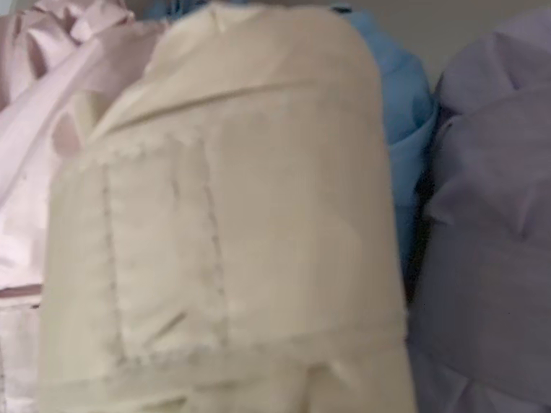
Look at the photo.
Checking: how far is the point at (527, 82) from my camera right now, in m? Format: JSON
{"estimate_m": 0.11}

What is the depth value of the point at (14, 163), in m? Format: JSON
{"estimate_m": 0.10}

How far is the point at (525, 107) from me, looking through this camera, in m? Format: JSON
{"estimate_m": 0.11}

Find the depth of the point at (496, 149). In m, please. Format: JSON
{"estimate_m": 0.11}

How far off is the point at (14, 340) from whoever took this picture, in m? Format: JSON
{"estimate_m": 0.11}

